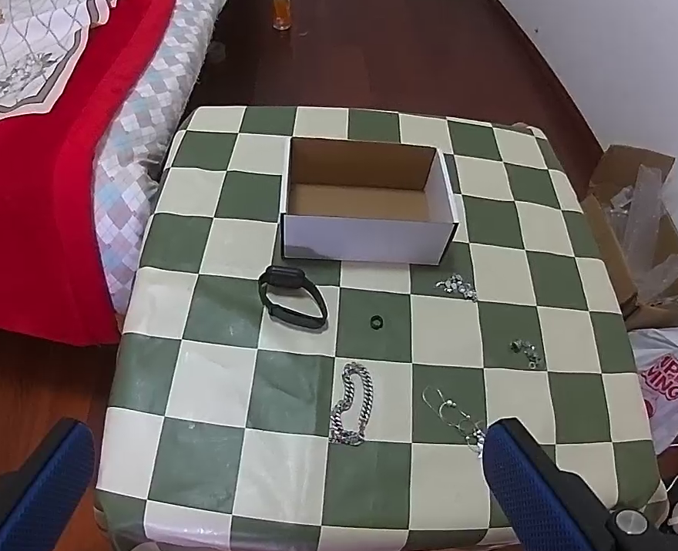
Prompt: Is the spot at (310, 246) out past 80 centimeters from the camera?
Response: nope

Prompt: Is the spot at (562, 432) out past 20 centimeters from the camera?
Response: yep

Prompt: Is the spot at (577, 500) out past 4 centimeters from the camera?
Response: yep

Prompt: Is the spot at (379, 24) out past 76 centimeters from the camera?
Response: yep

